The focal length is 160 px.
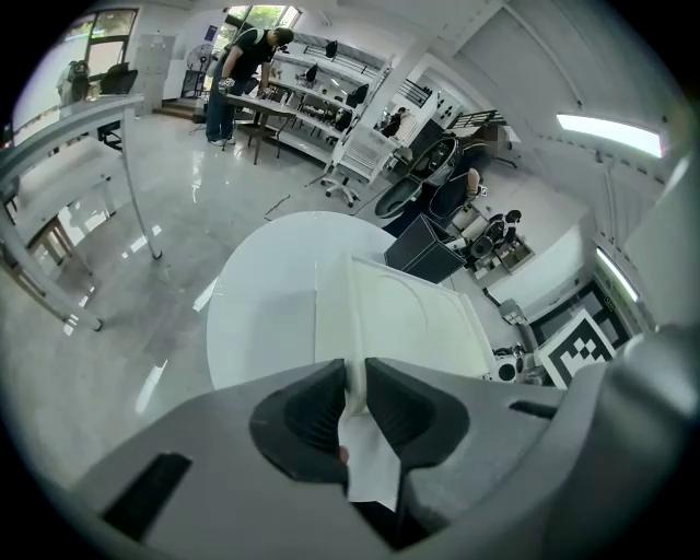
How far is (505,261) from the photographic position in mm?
2535

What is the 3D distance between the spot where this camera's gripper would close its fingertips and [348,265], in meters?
0.081

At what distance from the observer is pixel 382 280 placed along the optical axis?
17.4 centimetres

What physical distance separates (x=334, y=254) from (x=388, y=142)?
1.925 m

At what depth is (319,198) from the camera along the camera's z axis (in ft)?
5.563

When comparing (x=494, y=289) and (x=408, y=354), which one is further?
(x=494, y=289)

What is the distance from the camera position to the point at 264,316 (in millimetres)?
164

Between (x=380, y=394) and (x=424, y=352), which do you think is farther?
(x=424, y=352)

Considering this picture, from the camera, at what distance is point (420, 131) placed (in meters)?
3.265

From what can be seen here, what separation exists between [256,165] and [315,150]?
109.0 centimetres

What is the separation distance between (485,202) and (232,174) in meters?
5.203

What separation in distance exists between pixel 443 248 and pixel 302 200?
1.613m

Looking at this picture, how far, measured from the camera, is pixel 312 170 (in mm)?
2032

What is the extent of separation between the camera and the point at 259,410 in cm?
4.7

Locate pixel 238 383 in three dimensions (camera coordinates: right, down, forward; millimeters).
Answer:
(-102, 95, 118)

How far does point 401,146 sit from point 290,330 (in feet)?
15.733

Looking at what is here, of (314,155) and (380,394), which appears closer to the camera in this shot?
(380,394)

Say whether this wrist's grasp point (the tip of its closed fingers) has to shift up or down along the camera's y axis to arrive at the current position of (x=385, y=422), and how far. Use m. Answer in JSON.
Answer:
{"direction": "down", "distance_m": 0.036}

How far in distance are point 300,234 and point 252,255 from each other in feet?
0.292

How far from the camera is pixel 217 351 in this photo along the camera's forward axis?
0.121m

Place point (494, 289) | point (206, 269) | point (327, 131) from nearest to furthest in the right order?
1. point (206, 269)
2. point (327, 131)
3. point (494, 289)

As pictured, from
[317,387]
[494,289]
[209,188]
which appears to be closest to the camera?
[317,387]

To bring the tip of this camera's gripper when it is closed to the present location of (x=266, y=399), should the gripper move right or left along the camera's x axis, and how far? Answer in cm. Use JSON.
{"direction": "left", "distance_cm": 4.3}

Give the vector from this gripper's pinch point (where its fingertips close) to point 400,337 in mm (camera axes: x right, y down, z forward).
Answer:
(38, 1, 36)

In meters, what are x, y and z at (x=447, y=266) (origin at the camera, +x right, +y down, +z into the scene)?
(0.164, -0.022, 0.260)

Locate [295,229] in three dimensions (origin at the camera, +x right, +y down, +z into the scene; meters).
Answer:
(-0.092, -0.082, 0.260)

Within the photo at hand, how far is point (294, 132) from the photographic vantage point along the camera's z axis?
229.2cm
